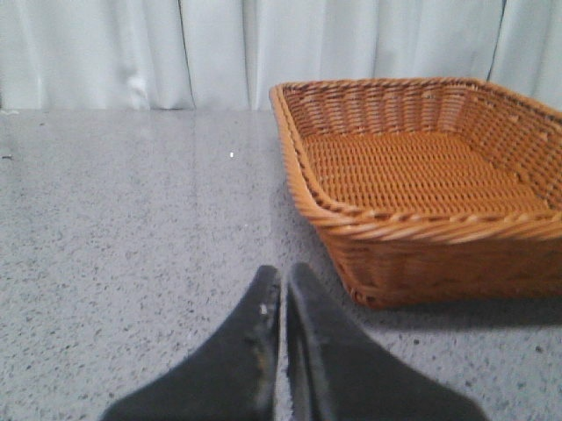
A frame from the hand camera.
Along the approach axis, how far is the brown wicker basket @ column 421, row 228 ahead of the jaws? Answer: 2.9 in more.
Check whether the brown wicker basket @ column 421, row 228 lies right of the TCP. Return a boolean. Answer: True
